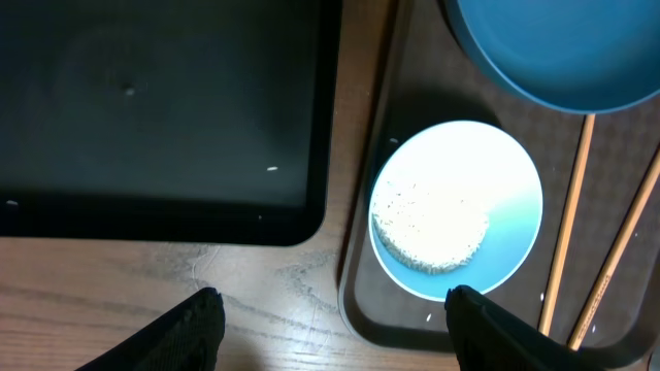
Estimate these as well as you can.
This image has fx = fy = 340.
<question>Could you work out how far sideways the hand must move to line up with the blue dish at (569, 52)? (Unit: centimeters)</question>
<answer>Something like 18.6 cm right.</answer>
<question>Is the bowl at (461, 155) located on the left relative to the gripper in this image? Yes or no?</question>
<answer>no</answer>
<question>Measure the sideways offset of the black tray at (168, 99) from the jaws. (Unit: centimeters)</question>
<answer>Approximately 11.1 cm left.</answer>
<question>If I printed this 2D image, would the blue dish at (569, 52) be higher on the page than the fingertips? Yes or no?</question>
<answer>Yes.</answer>
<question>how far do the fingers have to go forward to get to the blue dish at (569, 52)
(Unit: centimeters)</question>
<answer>Roughly 20.9 cm.</answer>
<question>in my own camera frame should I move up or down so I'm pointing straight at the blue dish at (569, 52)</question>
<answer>Up in the wrist-cam view.</answer>
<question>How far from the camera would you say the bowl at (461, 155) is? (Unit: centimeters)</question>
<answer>Its depth is about 23.9 cm.</answer>
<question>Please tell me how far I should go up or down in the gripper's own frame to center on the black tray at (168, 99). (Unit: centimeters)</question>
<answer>Go 2.6 cm up.</answer>
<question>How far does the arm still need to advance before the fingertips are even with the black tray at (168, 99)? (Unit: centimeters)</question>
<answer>Around 15.8 cm to go.</answer>
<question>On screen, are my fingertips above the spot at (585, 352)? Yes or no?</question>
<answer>Yes.</answer>
